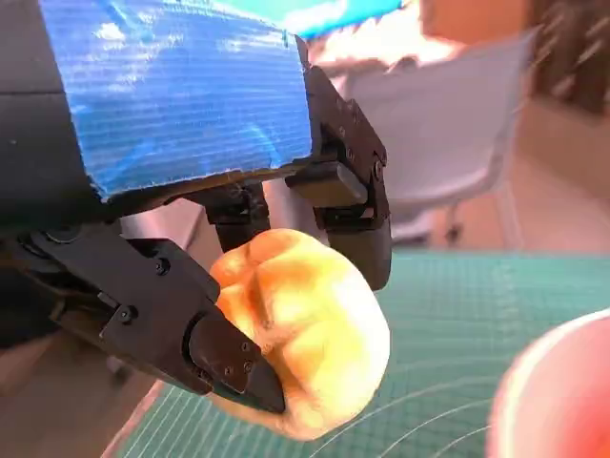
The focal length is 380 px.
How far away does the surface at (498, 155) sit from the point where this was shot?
104.3 cm, roughly.
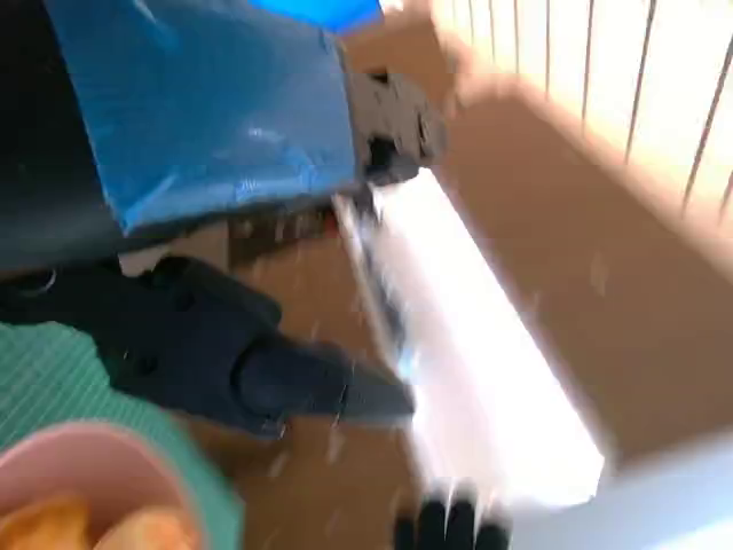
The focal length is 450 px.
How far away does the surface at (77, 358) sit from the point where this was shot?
38.7 cm, roughly.
